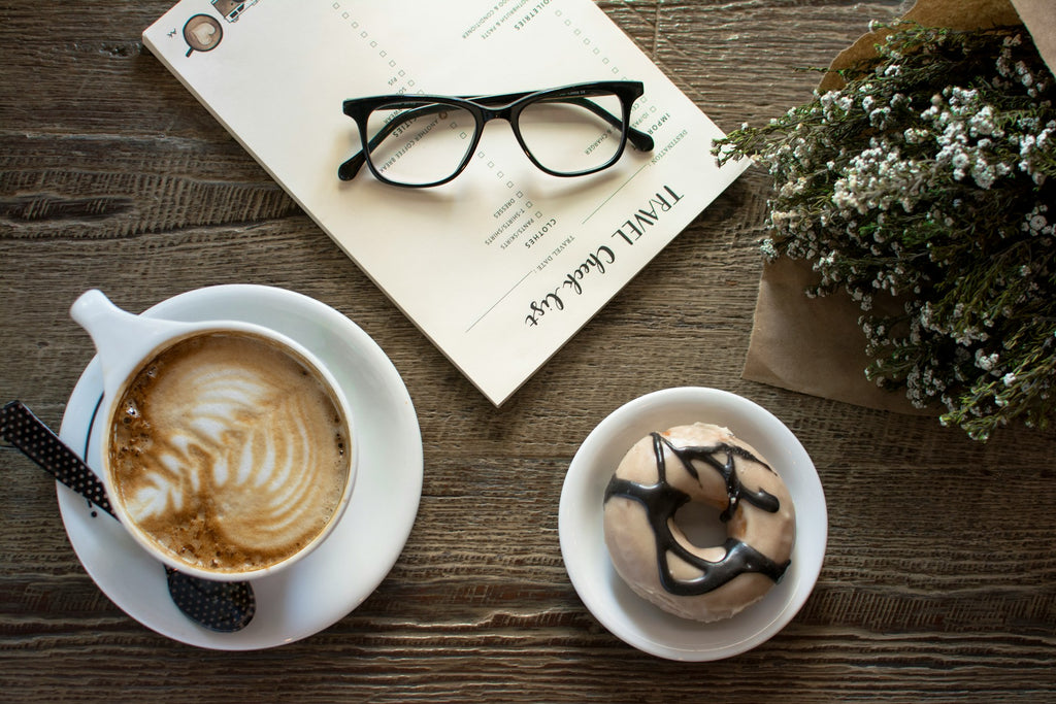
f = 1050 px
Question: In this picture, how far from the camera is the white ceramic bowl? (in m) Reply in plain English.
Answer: Roughly 0.472 m from the viewpoint.

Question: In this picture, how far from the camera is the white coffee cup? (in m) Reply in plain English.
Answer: Roughly 0.431 m from the viewpoint.

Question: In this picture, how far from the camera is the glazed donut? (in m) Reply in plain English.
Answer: Roughly 0.444 m from the viewpoint.

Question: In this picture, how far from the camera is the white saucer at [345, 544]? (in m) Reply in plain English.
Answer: Roughly 0.461 m from the viewpoint.

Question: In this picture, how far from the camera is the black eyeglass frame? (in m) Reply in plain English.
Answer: Roughly 0.478 m from the viewpoint.

